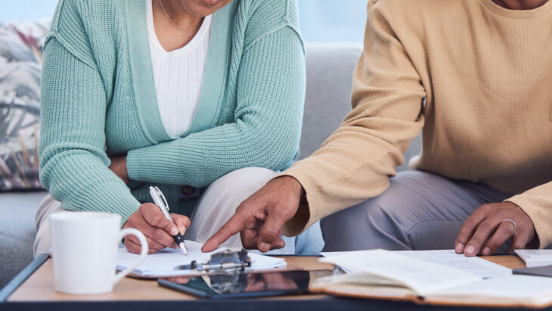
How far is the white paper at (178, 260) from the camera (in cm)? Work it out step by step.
Edge pixels: (117, 270), (283, 258)
Physical size ≈ 28.2 cm
Size in the image = √((283 - 117)² + (270 - 258)²) = 166 px
Focal length ≈ 2140 px
Depth = focal length × physical size / size in the image = 2140 × 28.2 / 166 = 363.5 cm
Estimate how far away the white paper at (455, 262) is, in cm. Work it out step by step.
Edge pixels: (398, 252), (512, 273)
Physical size ≈ 19.6 cm
Size in the image = √((512 - 398)² + (273 - 252)²) = 116 px
Depth = focal length × physical size / size in the image = 2140 × 19.6 / 116 = 361.6 cm
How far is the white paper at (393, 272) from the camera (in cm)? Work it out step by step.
Edge pixels: (325, 253), (476, 282)
Physical size ≈ 25.0 cm
Size in the image = √((476 - 325)² + (282 - 253)²) = 154 px
Depth = focal length × physical size / size in the image = 2140 × 25.0 / 154 = 347.4 cm
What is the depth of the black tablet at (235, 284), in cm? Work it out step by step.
Edge pixels: (158, 283), (334, 273)
Physical size ≈ 28.7 cm
Size in the image = √((334 - 158)² + (283 - 273)²) = 176 px
Depth = focal length × physical size / size in the image = 2140 × 28.7 / 176 = 349.0 cm
